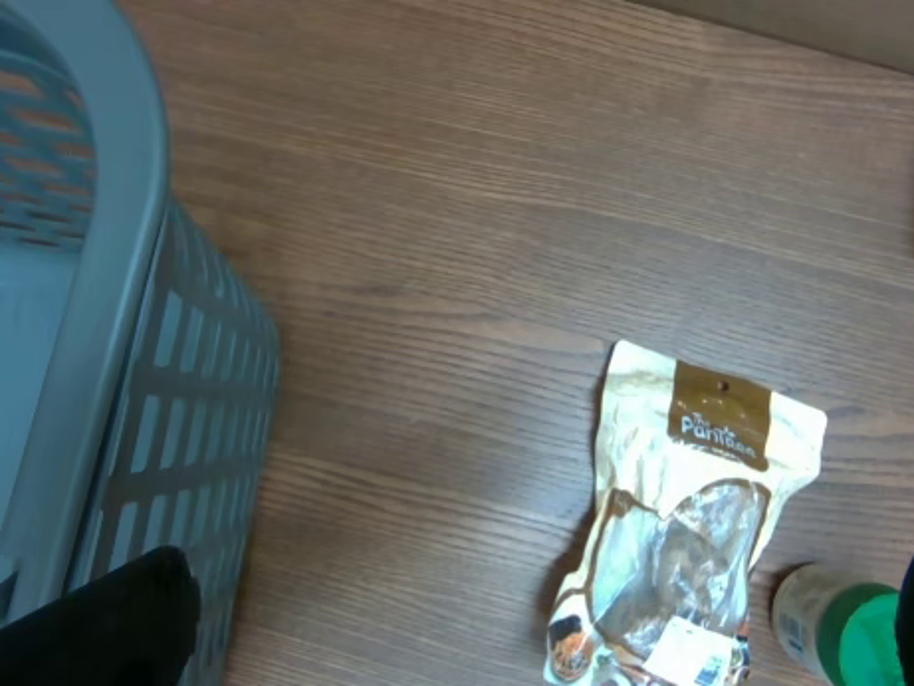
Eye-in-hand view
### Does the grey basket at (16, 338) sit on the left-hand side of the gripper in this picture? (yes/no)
Yes

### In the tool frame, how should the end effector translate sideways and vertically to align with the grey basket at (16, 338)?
Move 31.9 cm left and 9.5 cm down.

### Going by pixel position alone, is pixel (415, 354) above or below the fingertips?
Pixel (415, 354) appears above the fingertips in the photo.

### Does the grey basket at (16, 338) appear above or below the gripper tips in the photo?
In the photo, the grey basket at (16, 338) is above the gripper tips.

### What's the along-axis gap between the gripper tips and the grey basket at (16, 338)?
Something like 30.0 cm.

